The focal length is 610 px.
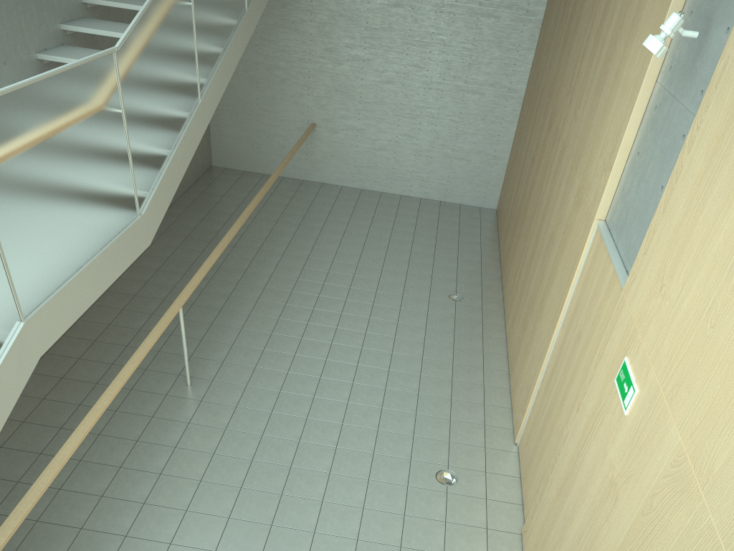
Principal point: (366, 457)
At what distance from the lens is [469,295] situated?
297 inches

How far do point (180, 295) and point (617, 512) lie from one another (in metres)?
3.91

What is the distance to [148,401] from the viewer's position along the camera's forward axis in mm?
5412

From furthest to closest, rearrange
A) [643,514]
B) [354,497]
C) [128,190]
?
[354,497], [128,190], [643,514]

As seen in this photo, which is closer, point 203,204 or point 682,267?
point 682,267

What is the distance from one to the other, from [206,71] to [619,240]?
376cm

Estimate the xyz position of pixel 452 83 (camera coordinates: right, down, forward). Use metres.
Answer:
(1.23, -5.39, 8.78)

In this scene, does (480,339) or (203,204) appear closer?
(480,339)

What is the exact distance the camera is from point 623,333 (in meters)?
3.23

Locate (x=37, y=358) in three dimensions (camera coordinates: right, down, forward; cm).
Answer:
(-183, -55, 339)

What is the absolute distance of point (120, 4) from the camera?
5.79 metres

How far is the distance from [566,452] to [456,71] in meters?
7.26

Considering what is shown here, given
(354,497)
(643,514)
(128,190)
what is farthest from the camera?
(354,497)

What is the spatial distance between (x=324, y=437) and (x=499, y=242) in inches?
204

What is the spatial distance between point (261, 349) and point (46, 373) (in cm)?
200

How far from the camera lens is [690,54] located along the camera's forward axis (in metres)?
3.13

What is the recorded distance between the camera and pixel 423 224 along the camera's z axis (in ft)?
29.8

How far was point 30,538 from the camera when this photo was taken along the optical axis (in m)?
4.20

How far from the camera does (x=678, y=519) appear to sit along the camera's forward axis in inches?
91.3

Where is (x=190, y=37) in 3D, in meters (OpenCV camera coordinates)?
(-1.37, -3.25, 4.72)

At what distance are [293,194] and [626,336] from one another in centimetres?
757

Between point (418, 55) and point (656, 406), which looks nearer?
point (656, 406)

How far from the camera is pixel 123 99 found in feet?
12.7
